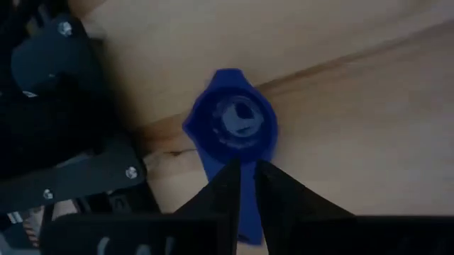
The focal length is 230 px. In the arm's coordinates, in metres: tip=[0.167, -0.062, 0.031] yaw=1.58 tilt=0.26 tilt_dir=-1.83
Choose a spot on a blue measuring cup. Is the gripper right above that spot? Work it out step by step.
Blue measuring cup: at (234, 123)
Where the gripper would land: (258, 147)
Gap right in the image ~ -0.016 m
Gap up in the image ~ 0.013 m
Image right, in the arm's axes = (cos(yaw), sin(yaw)) = (cos(1.58), sin(1.58)) = (-0.009, 1.000)
Image up, in the arm's axes = (-sin(yaw), cos(yaw)) = (-1.000, -0.009)
Move = gap right * image right + gap up * image up = -0.016 * (-0.009, 1.000) + 0.013 * (-1.000, -0.009) = (-0.013, -0.016) m
Goal = tip + move = (0.167, -0.062) + (-0.013, -0.016) = (0.154, -0.078) m
Length of the move = sqrt((-0.013)**2 + (-0.016)**2) = 0.021 m
Lined up (within 0.02 m)? 0.021 >= 0.02, so no
